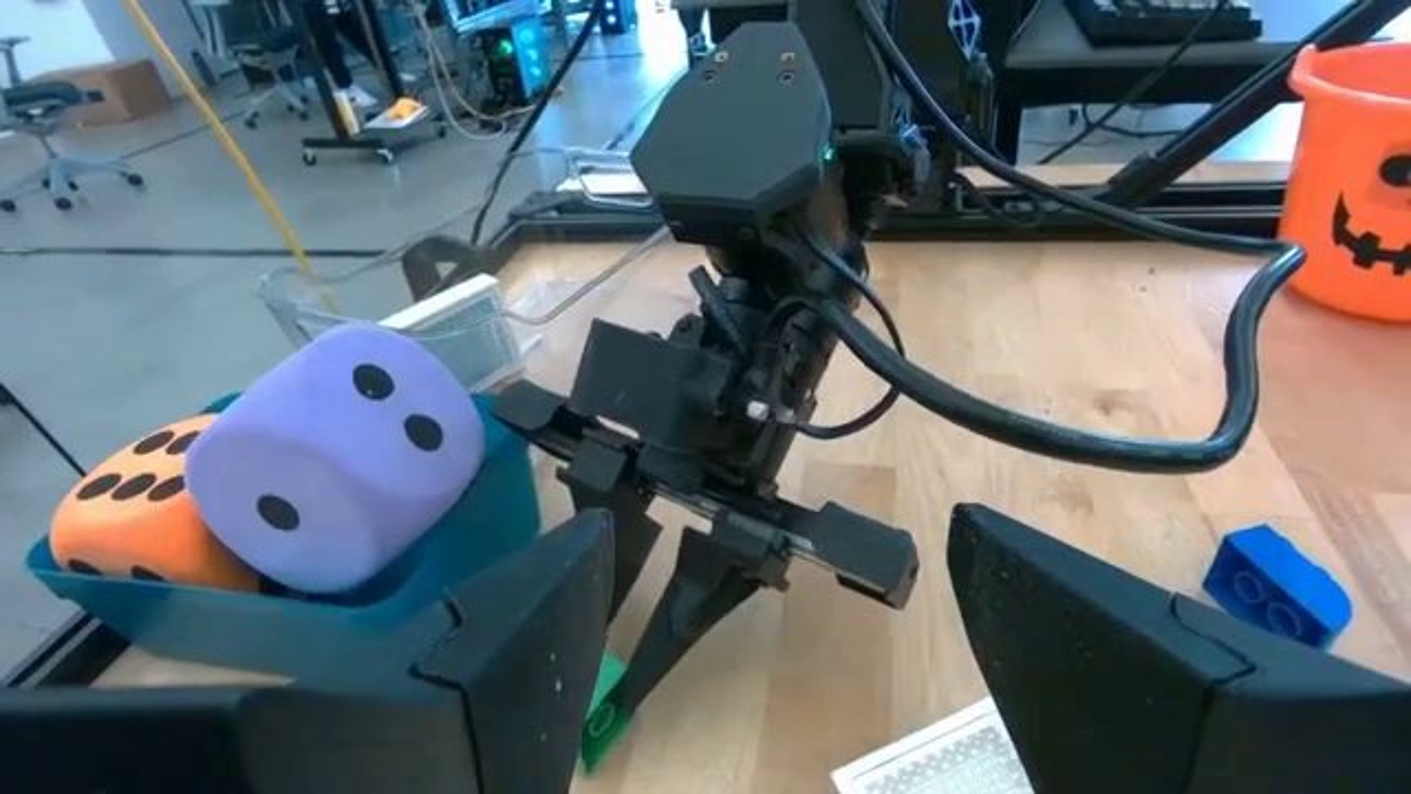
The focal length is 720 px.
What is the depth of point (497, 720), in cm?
6.5
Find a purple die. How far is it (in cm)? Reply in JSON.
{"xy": [336, 462], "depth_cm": 24.6}
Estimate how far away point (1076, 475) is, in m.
0.358
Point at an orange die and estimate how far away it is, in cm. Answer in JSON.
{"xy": [128, 530], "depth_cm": 27.4}
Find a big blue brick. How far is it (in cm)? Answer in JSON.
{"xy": [1266, 583], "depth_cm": 26.3}
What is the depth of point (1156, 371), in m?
0.418
